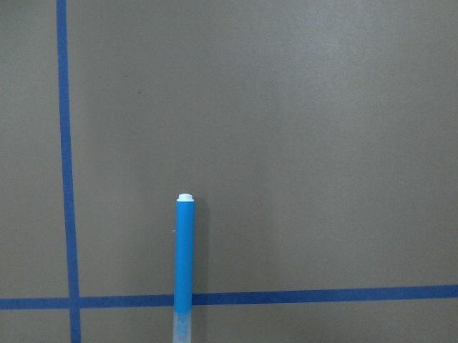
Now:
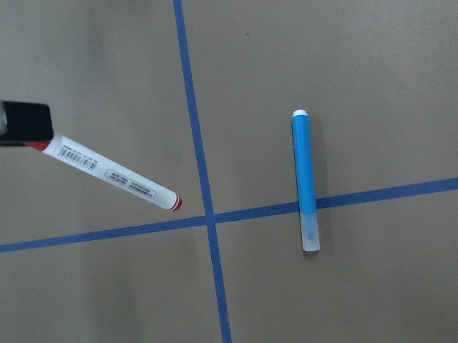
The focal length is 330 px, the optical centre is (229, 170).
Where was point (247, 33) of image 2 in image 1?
[140, 92]
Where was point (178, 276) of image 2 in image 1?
out of view
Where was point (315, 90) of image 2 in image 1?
[206, 172]
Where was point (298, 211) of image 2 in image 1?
[171, 306]
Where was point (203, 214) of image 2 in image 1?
[67, 295]
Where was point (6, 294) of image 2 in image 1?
out of view
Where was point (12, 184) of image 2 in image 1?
out of view
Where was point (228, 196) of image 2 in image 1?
[98, 278]
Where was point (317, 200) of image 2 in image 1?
[194, 296]
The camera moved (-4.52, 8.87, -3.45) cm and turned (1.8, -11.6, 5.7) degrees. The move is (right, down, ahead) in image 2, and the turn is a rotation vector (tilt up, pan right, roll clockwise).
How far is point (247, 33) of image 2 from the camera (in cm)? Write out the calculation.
In image 1: (140, 92)
Lens distortion: small
Without the rotation = (140, 92) rotated by (-1.8, 11.6, -5.7) degrees = (203, 111)
Disparity in y = 111 - 33 = 78 px
Pixels from centre = 111 - 170 = -59 px
Depth = (focal length · move down - pixels from centre · move ahead) / disparity = (330 · 8.87 - (-59) · (-3.45)) / 78 = (2927.1 - 203.55) / 78 = 2723.55 / 78 = 34.9 cm
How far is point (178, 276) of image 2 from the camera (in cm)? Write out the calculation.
In image 1: out of view, so can't triangulate
Depth by eye ≈ 35.9 cm
